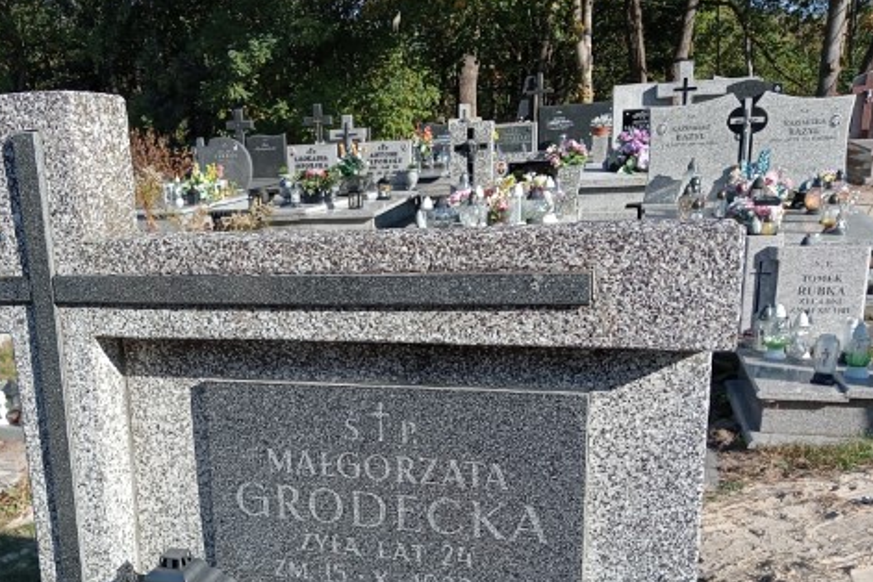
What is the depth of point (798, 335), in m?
4.381
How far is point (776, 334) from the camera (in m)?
4.048
